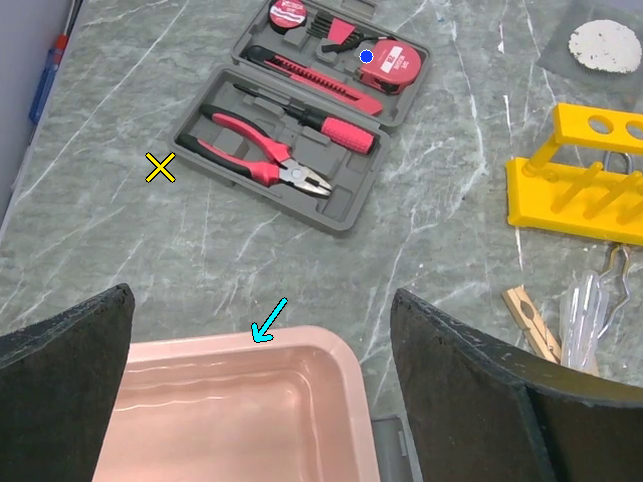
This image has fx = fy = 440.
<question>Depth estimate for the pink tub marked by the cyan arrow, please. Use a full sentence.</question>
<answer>Relative to the camera, the pink tub marked by the cyan arrow sits at a depth of 24.6 cm.</answer>
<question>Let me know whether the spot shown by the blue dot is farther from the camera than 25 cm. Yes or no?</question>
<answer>Yes</answer>
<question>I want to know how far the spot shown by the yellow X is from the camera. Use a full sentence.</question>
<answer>Seen from the camera, the spot shown by the yellow X lies at a depth of 43.0 cm.</answer>
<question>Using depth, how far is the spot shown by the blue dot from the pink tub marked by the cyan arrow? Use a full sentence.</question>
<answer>The distance separating the spot shown by the blue dot and the pink tub marked by the cyan arrow is roughly 36.6 cm.</answer>
